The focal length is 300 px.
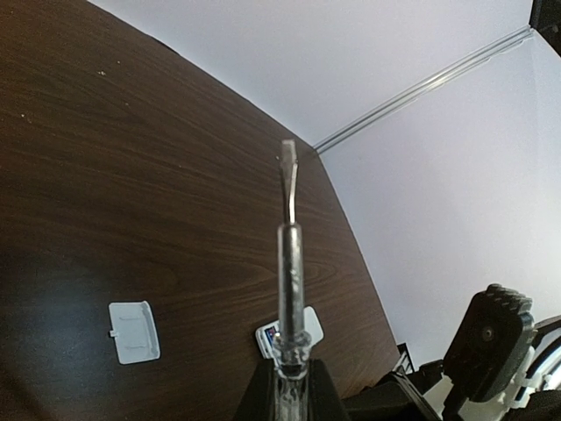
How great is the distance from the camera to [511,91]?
27.71 inches

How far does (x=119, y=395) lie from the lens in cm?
16.5

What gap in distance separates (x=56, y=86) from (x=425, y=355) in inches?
38.67

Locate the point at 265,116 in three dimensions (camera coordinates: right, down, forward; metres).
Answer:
(-0.058, -0.261, 0.719)

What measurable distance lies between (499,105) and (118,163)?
1006 millimetres

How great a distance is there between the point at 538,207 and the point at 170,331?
917 mm

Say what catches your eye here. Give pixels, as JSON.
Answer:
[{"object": "remote control", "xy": [267, 340]}]

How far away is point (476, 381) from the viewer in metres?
0.105

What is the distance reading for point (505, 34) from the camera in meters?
0.699

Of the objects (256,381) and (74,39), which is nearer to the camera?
(256,381)

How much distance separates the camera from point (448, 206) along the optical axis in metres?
0.780

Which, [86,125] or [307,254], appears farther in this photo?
[307,254]

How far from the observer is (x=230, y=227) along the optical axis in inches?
15.08

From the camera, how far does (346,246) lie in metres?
0.758

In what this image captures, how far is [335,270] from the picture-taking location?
2.027 ft

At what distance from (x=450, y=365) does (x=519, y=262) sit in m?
0.763

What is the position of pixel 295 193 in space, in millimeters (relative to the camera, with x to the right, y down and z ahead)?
(17, -55, 635)

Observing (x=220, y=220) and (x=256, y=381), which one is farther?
(x=220, y=220)
